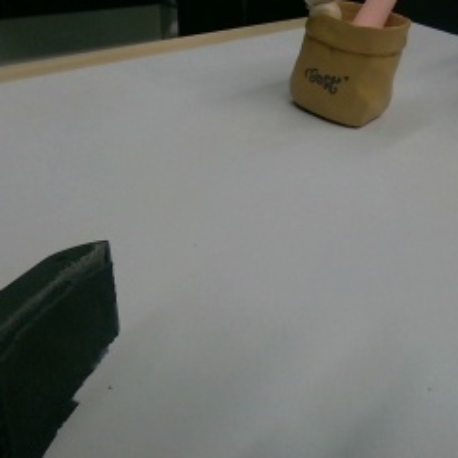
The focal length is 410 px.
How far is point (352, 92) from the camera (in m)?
0.314
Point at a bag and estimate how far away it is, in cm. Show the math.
Pixel: (340, 81)
Edges: (300, 50), (394, 75)
Size in pixels = sqrt((394 - 300)^2 + (75 - 50)^2) = 97 px
Real size ≈ 7.6 cm
Distance = focal length * real size / size in pixels = 410 * 7.6 / 97 = 32.1 cm
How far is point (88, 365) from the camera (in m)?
0.076
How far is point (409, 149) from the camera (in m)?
0.319
